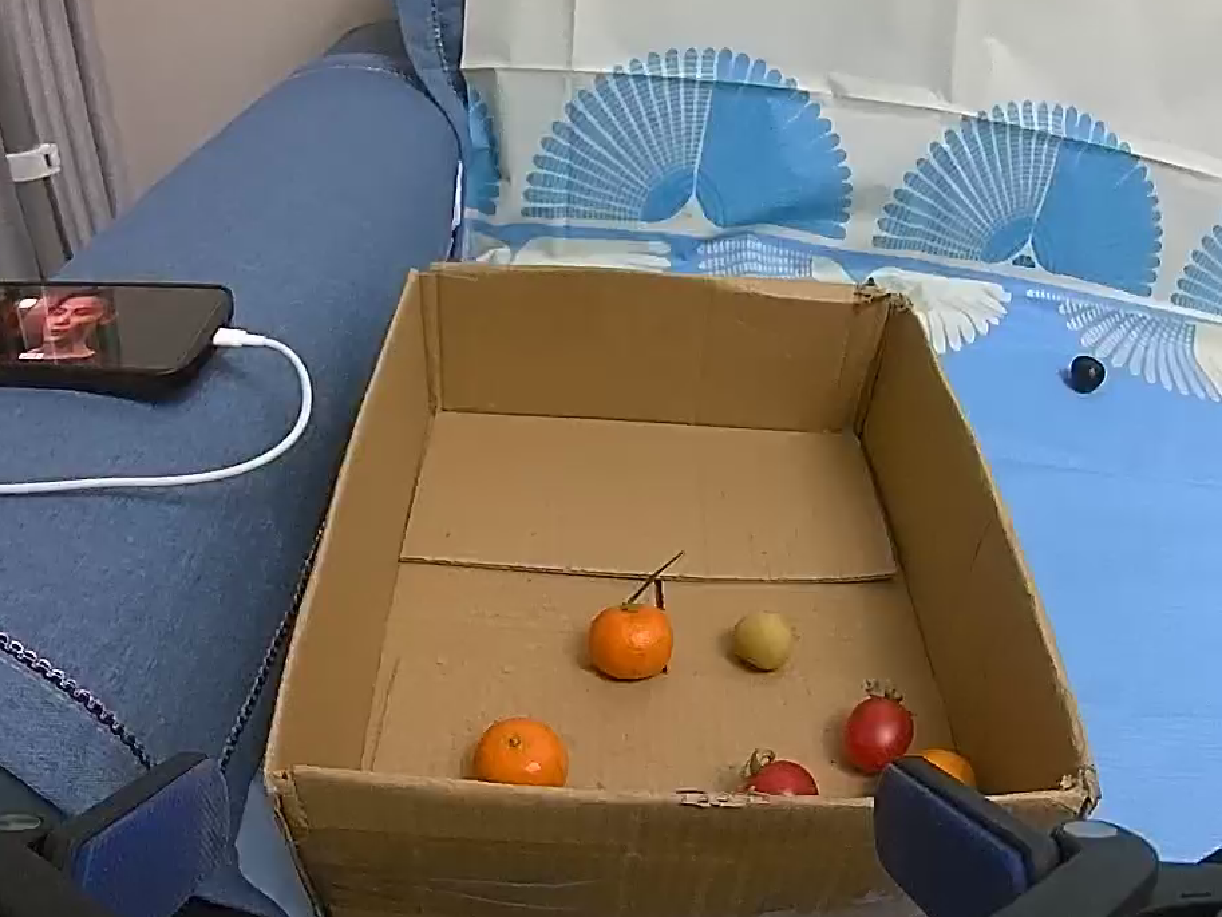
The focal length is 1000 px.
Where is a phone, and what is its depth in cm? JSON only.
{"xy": [71, 336], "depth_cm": 41.8}
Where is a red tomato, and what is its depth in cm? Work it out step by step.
Location: (877, 731)
Edges: (847, 763), (905, 705)
Span in the image = √((905 - 847)² + (763 - 705)²) = 82 px
True span ≈ 3.6 cm
Distance = focal length × true span / span in the image = 1000 × 3.6 / 82 = 43.9 cm
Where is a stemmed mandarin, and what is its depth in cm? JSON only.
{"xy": [629, 641], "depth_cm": 45.1}
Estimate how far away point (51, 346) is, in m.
0.412
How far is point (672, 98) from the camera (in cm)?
75.5
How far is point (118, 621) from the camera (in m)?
0.346
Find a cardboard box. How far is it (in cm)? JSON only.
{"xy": [653, 876], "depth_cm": 32.4}
